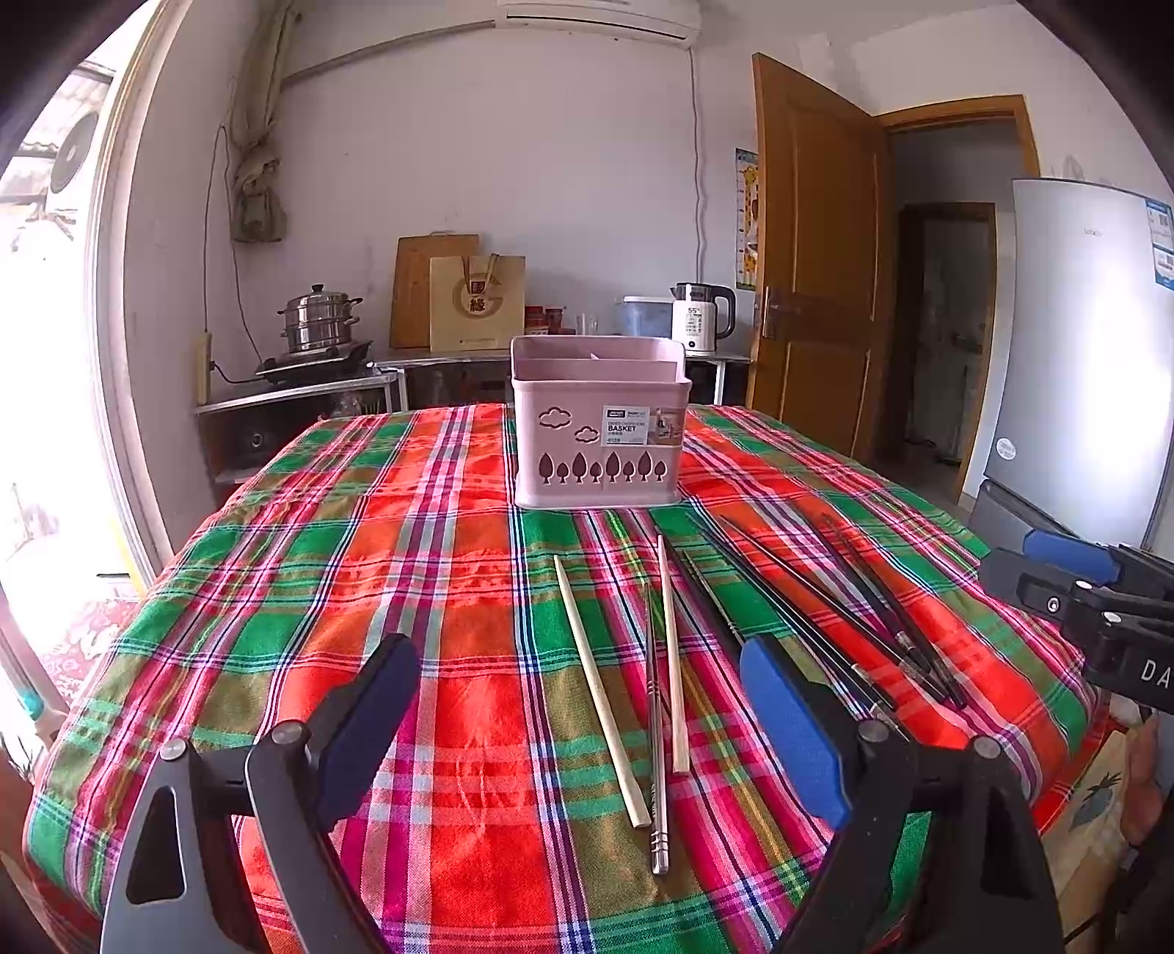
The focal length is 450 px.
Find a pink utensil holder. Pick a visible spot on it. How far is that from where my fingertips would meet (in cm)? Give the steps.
Where the fingertips would meet: at (580, 631), depth ≈ 13.1 cm
Pink utensil holder: at (596, 405), depth ≈ 35.0 cm
Forward = object depth - fingertip depth = 35.0 - 13.1 = 21.9 cm
Right of the fingertips ≈ 1.2 cm
Down from the fingertips ≈ -12.1 cm
Straight-line distance = √(forward² + right² + down²) = √(21.9² + 1.2² + (-12.1)²) = 25.0 cm
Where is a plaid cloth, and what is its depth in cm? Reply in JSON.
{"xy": [491, 833], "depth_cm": 13.5}
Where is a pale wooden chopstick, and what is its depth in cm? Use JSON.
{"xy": [633, 800], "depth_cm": 14.9}
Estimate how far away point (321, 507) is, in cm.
36.4
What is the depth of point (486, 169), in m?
1.314
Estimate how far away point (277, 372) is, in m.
1.084
